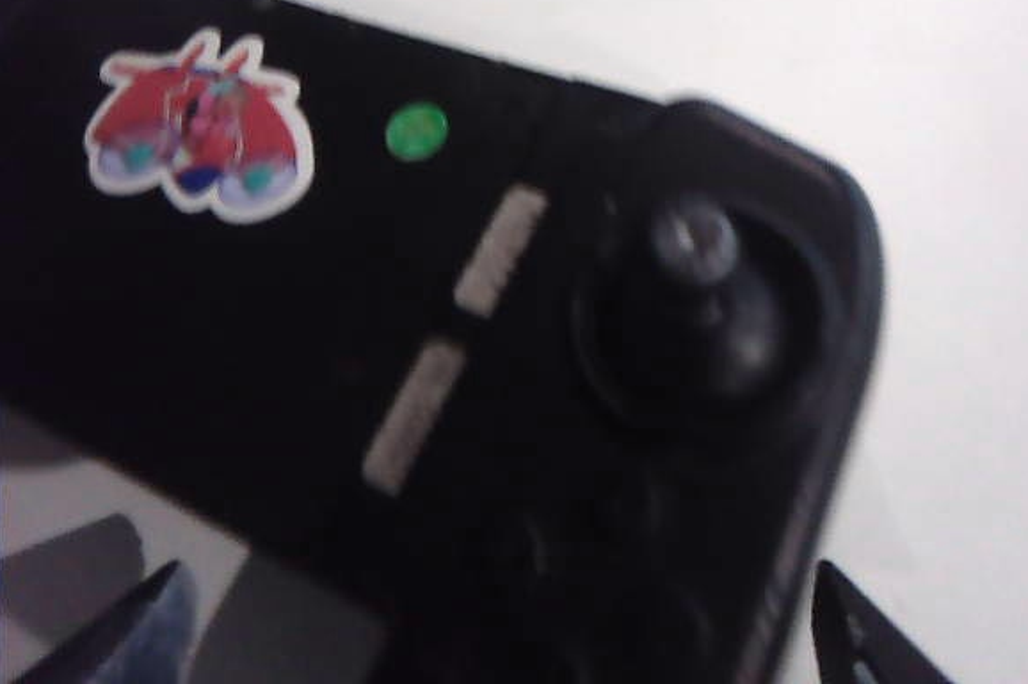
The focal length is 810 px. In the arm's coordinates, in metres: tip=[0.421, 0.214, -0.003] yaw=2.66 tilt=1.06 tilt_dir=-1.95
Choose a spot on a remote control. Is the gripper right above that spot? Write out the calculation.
Remote control: pixel (500, 342)
Going straight down, the gripper lands at: (500, 569)
Gap right in the picture ≈ 0.000 m
Gap up in the picture ≈ 0.026 m
Picture right, in the arm's axes = (cos(yaw), sin(yaw)) = (cos(2.66), sin(2.66)) = (-0.886, 0.463)
Picture up, in the arm's axes = (-sin(yaw), cos(yaw)) = (-0.463, -0.886)
Move = gap right × picture right + gap up × picture up = 0.000 × (-0.886, 0.463) + 0.026 × (-0.463, -0.886) = (-0.012, -0.023) m
Target = tip + move = (0.421, 0.214) + (-0.012, -0.023) = (0.409, 0.191) m
Distance to move = √((-0.012)² + (-0.023)²) = 0.026 m
Lined up (within 0.02 m)? 0.026 ≥ 0.02, so no
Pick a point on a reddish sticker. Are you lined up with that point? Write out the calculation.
Reddish sticker: pixel (203, 125)
Going straight down, the gripper lands at: (500, 569)
Gap right in the picture ≈ -0.054 m
Gap up in the picture ≈ 0.068 m
Picture right, in the arm's axes = (cos(yaw), sin(yaw)) = (cos(2.66), sin(2.66)) = (-0.886, 0.463)
Picture up, in the arm's axes = (-sin(yaw), cos(yaw)) = (-0.463, -0.886)
Move = gap right × picture right + gap up × picture up = -0.054 × (-0.886, 0.463) + 0.068 × (-0.463, -0.886) = (0.016, -0.085) m
Target = tip + move = (0.421, 0.214) + (0.016, -0.085) = (0.437, 0.129) m
Distance to move = √(0.016² + (-0.085)²) = 0.086 m
Lined up (within 0.02 m)? 0.086 ≥ 0.02, so no
